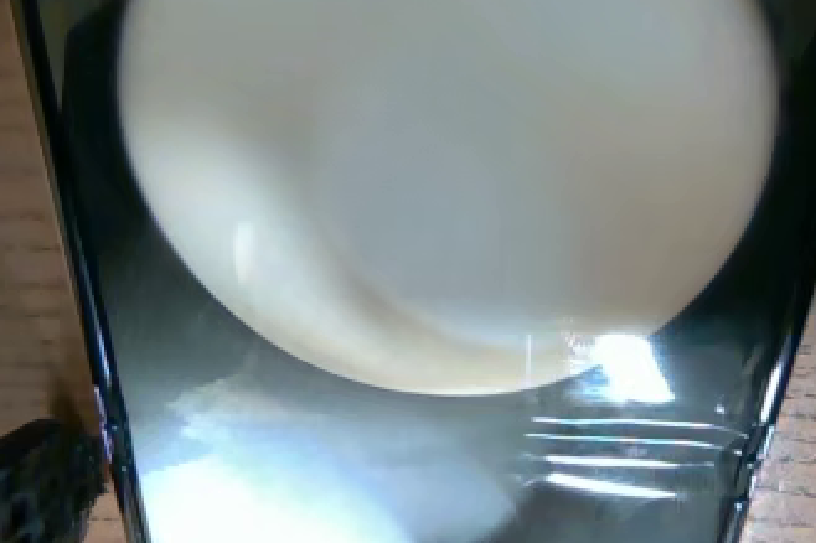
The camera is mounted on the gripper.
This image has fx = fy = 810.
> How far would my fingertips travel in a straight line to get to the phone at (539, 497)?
0.9 cm
